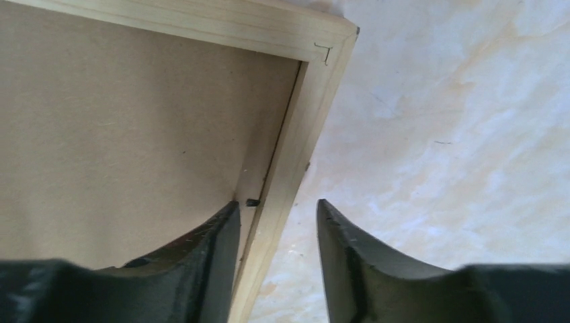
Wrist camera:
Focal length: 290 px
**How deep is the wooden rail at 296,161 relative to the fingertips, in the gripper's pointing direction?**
0.5 in.

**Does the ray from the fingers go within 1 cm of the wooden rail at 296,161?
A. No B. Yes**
A. No

